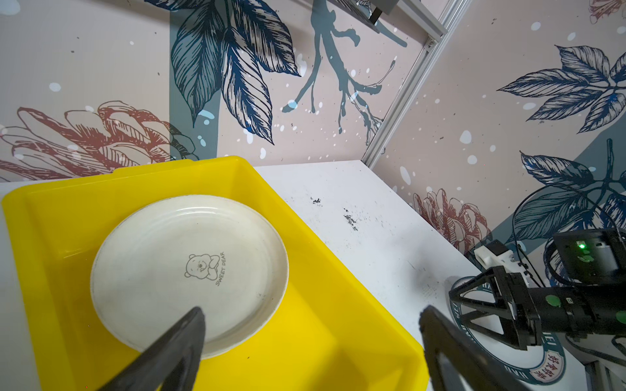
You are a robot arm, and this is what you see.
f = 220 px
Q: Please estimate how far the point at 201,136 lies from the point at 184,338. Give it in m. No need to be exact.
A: roughly 0.43 meters
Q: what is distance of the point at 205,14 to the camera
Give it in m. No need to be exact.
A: roughly 0.33 meters
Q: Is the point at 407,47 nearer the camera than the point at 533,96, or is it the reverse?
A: the point at 533,96
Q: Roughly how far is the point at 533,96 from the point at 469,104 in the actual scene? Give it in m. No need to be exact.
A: roughly 0.13 meters
